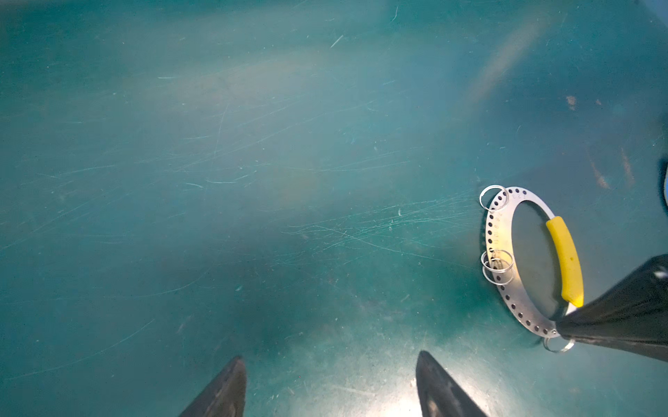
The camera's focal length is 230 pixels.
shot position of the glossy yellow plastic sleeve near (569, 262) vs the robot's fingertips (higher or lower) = Higher
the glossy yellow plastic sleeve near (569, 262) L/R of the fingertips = Right
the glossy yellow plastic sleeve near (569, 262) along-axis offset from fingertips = 12.0 centimetres
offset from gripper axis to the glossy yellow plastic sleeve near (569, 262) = Right: 22.7 centimetres; down: 3.4 centimetres
